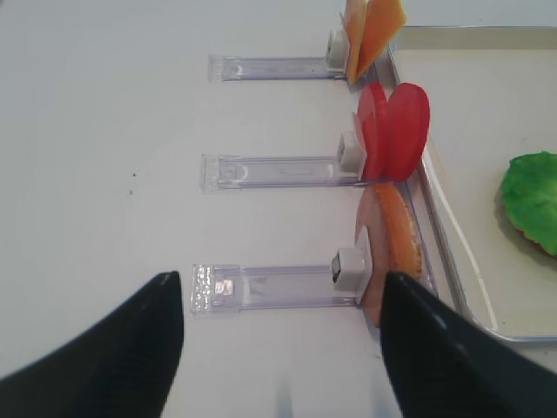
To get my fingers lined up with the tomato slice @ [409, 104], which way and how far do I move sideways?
Right 10.5cm.
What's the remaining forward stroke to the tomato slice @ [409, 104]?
23.8cm.
